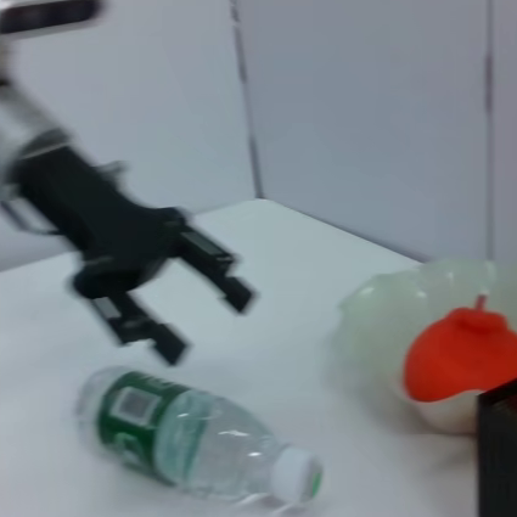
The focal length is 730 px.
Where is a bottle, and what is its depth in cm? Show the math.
Position in the image: (179, 434)
Edges: (179, 488), (218, 398)
Apparent span = sqrt((218 - 179)^2 + (488 - 398)^2) = 98 px
Real span ≈ 6.1 cm
Depth = focal length * real span / apparent span = 730 * 6.1 / 98 = 45.4 cm
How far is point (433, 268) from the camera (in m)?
0.620
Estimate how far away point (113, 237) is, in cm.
42.6
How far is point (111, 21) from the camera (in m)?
0.849
